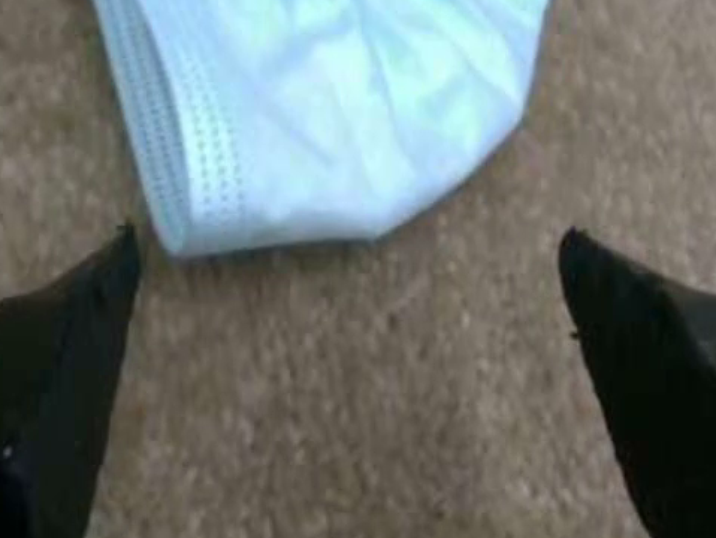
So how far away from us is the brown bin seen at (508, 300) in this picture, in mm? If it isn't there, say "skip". skip
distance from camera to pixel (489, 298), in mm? Approx. 175mm
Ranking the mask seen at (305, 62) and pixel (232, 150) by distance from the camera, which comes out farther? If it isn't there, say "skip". The mask seen at (305, 62)
